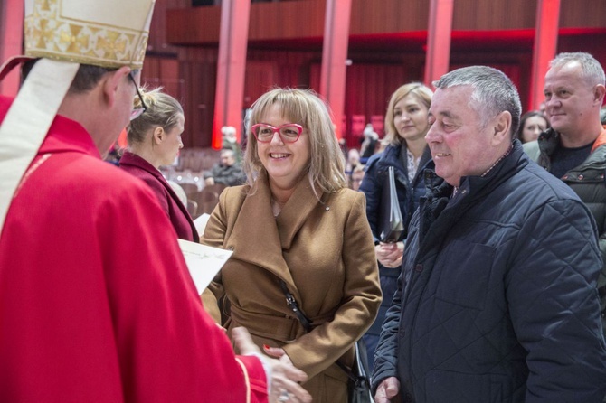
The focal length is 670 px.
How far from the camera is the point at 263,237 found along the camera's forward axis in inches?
80.7

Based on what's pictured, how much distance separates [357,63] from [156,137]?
1840cm

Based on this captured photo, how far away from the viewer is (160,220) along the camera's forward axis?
1093 millimetres

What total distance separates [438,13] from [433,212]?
13275 millimetres

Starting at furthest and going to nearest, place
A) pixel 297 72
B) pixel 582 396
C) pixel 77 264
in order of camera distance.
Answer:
pixel 297 72, pixel 582 396, pixel 77 264

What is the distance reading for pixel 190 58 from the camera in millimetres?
19750

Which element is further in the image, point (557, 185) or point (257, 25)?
point (257, 25)

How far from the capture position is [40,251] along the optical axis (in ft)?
3.28

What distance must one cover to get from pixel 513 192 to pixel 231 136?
22.0 feet

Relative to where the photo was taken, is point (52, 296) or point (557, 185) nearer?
point (52, 296)

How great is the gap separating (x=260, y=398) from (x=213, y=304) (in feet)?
2.83

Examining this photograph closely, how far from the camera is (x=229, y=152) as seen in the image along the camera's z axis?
26.0ft

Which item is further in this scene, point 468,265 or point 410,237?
point 410,237

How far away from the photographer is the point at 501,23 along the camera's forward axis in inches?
610

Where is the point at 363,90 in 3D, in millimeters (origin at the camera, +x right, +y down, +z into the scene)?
(1840, -3390, 20531)

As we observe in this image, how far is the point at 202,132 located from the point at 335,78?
723cm

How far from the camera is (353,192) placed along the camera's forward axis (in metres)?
2.17

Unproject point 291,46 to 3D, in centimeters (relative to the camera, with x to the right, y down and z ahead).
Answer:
(-33, -451, 1953)

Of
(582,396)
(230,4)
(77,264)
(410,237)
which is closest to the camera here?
(77,264)

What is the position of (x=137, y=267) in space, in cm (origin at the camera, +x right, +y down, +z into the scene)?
(-26, 10, 104)

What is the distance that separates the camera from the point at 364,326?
6.64 feet

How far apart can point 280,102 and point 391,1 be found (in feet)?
49.2

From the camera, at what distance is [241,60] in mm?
14234
